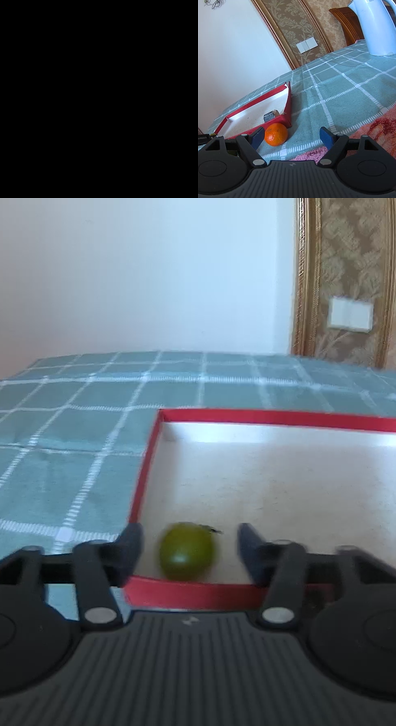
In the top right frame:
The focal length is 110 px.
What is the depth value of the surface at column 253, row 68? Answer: 92.0 centimeters
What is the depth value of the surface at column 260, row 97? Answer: 40.5 centimeters
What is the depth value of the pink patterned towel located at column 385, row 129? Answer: 10.2 centimeters
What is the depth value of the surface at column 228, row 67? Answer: 85.4 centimeters
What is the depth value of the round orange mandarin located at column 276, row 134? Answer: 18.5 centimeters
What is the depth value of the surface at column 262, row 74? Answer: 95.3 centimeters
